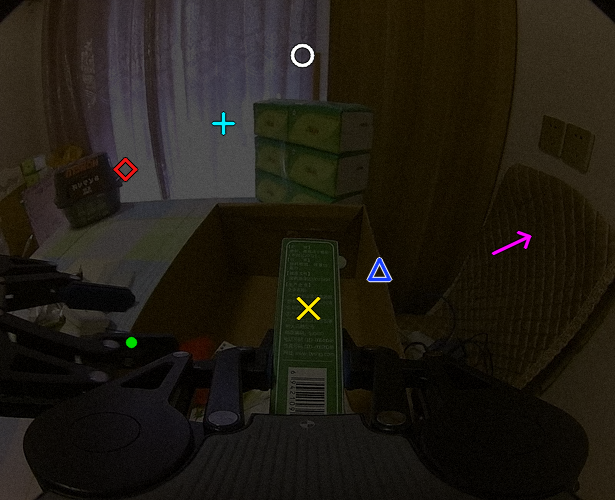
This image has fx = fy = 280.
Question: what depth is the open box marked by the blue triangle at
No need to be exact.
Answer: 276 millimetres.

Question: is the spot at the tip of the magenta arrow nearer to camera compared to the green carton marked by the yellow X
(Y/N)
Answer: N.

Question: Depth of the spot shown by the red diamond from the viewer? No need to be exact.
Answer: 1432 millimetres.

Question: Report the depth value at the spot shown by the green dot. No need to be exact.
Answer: 123 millimetres.

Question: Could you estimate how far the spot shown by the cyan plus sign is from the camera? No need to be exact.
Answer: 1376 millimetres.

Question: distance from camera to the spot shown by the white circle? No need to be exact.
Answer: 1130 millimetres.

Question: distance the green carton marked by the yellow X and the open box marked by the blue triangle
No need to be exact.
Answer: 174 millimetres.

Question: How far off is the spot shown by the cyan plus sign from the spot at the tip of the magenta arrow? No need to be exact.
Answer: 1475 millimetres.

